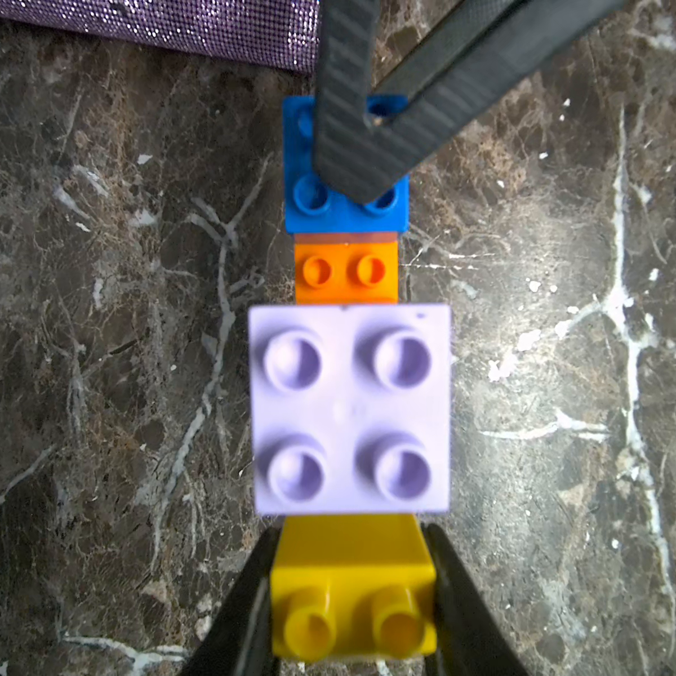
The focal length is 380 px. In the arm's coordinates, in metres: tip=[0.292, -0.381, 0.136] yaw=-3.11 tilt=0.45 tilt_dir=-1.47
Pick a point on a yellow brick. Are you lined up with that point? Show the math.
Yellow brick: pixel (351, 569)
Spot straight below the gripper: (344, 542)
Error right in the picture ≈ 0.002 m
Error up in the picture ≈ 0.010 m, after correcting for the viewing angle (in raw pixels, the point is below the landing spot)
Picture right, in the arm's axes = (cos(yaw), sin(yaw)) = (cos(-3.11), sin(-3.11)) = (-1.000, -0.032)
Picture up, in the arm's axes = (-sin(yaw), cos(yaw)) = (0.032, -1.000)
Move = error right × picture right + error up × picture up = 0.002 × (-1.000, -0.032) + 0.010 × (0.032, -1.000) = (-0.002, -0.010) m
New position = tip + move = (0.292, -0.381) + (-0.002, -0.010) = (0.290, -0.391) m
Distance to move = √((-0.002)² + (-0.010)²) = 0.010 m
Lined up (within 0.02 m)? 0.010 < 0.02, so yes
